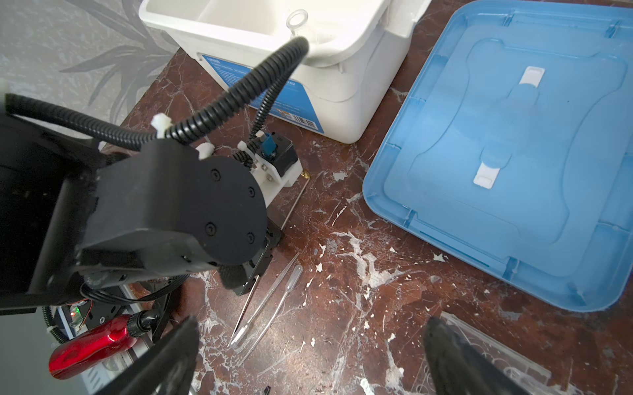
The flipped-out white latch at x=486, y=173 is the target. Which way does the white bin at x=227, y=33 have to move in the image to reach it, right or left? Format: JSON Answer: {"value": "right"}
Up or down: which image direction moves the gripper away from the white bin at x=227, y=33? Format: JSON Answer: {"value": "down"}
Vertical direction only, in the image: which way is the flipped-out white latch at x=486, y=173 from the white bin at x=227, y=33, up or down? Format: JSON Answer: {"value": "down"}
